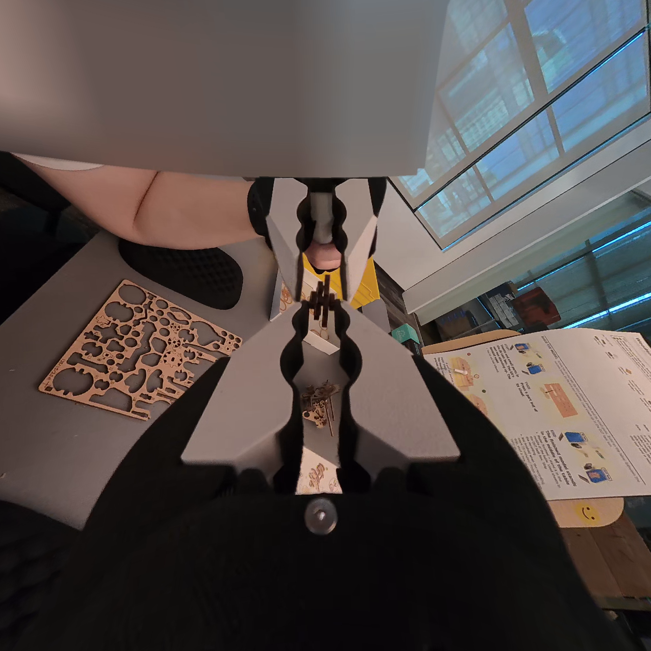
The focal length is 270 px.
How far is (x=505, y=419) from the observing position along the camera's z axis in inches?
18.79

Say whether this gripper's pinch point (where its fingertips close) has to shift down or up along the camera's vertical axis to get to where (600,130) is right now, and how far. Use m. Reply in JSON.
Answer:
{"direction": "up", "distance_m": 1.827}

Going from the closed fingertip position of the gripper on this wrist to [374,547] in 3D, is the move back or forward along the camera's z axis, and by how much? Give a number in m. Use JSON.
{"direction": "back", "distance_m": 0.107}

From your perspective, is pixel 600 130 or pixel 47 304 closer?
pixel 47 304

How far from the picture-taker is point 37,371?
0.26 m

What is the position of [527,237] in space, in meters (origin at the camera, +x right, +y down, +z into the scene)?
(2.203, -0.960, 2.980)

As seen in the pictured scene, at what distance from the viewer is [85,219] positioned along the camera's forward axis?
43.81 inches

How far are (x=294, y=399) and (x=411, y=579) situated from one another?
46 millimetres

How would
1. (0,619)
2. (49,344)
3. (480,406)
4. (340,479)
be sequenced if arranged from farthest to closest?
(480,406) > (340,479) > (49,344) > (0,619)

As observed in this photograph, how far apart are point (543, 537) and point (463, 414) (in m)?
0.03

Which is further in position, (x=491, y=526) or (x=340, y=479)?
(x=340, y=479)

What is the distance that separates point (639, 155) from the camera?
8.371 ft

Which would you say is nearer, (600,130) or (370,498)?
(370,498)

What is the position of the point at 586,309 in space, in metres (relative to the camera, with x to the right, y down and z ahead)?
(4.161, -0.257, 4.362)

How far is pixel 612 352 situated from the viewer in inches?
19.55

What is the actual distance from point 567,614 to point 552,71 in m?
3.62

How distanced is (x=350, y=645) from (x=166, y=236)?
42.3cm

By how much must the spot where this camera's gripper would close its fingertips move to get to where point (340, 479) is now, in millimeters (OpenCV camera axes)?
(27, 276, 313)

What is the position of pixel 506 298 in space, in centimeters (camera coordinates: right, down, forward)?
(226.6, -34.2, 342.2)

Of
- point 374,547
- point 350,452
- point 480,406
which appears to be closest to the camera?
point 374,547

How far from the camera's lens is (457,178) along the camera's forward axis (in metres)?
2.90

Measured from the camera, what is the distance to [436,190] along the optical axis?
2.98 m

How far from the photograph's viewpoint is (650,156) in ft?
8.17

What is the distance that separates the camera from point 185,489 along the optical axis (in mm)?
58

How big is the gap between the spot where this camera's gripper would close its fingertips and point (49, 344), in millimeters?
306

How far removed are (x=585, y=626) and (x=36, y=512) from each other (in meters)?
0.33

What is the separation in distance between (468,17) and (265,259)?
9.427 ft
